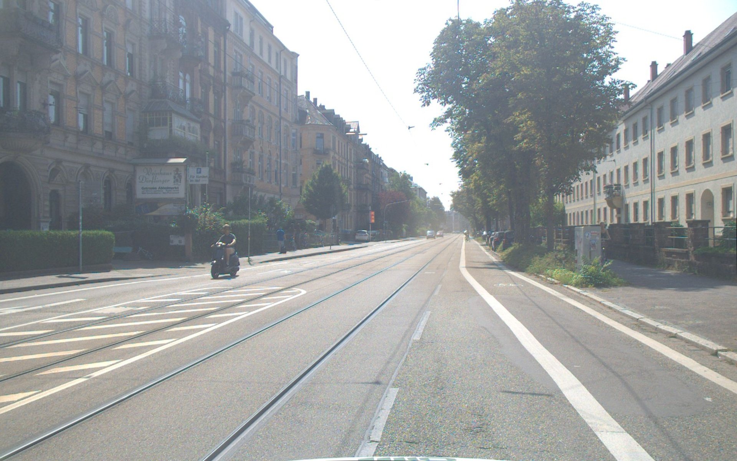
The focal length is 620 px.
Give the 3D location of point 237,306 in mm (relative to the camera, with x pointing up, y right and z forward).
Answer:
(-1560, -2823, 12776)

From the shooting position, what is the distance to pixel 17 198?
2776 cm

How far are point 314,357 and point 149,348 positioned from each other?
2.48m

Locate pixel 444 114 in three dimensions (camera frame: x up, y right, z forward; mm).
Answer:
(6316, 4148, 36608)

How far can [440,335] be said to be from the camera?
9140 millimetres

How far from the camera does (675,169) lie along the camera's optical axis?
39049mm

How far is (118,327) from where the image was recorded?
33.3 feet

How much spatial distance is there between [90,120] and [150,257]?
327 inches

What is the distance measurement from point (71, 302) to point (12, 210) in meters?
17.5

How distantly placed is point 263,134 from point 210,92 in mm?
12394

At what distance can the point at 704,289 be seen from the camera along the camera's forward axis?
1463 cm

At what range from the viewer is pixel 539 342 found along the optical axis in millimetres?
8463

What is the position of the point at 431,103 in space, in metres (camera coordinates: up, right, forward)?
(6.13, 2.99, 32.42)

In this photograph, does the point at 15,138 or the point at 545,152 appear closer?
the point at 545,152

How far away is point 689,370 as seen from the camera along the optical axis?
702 cm

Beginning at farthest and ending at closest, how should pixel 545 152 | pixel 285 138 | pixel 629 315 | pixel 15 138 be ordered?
pixel 285 138
pixel 15 138
pixel 545 152
pixel 629 315

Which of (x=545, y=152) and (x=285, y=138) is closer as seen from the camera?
(x=545, y=152)

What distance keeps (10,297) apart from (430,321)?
10601 millimetres

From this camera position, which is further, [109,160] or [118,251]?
[109,160]

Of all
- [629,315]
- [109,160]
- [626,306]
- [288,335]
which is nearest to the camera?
[288,335]

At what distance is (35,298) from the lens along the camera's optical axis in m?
14.4

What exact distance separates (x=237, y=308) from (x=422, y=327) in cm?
435

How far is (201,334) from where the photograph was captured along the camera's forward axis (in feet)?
30.5
